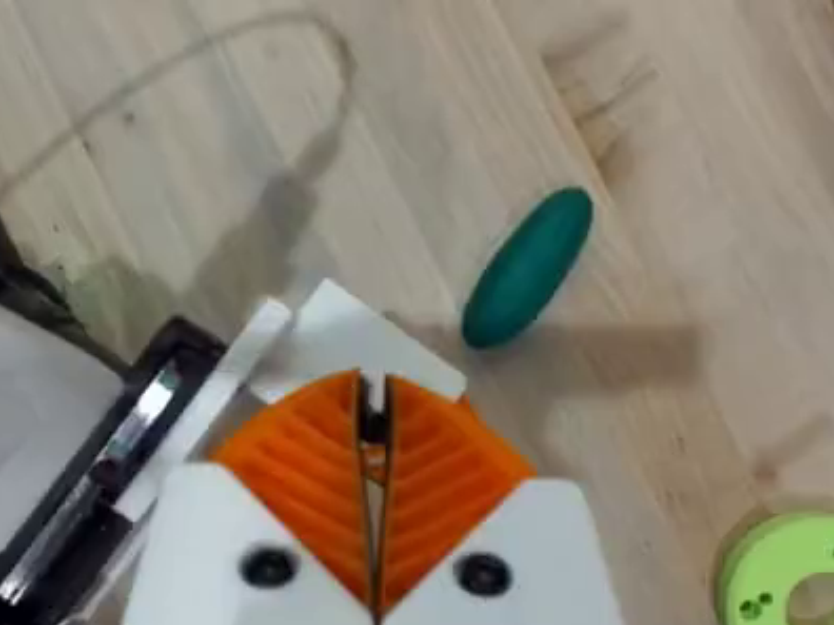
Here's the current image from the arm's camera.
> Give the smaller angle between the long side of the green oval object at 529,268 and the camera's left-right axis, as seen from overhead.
Around 54 deg
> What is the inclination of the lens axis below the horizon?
Around 87 deg
